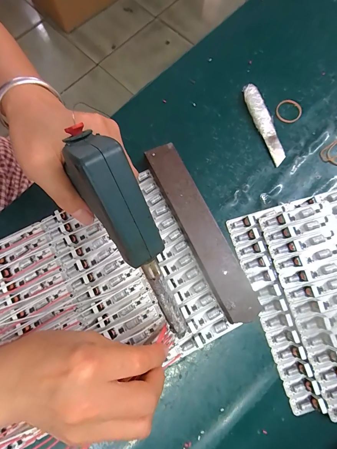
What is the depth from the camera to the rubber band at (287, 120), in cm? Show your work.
Edge pixels: (275, 111), (302, 111)
Real size parallel to the image plane ≈ 3.3 cm
Size in the image = 302 − 275 = 27 px
Focal length ≈ 250 px
Depth = focal length × real size ÷ size in the image = 250 × 3.3 ÷ 27 = 30.6 cm
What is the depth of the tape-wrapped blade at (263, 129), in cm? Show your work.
Edge pixels: (246, 84), (281, 162)
Real size parallel to the image plane ≈ 10.2 cm
Size in the image = √((281 − 246)² + (162 − 84)²) = 85 px
Depth = focal length × real size ÷ size in the image = 250 × 10.2 ÷ 85 = 30.0 cm
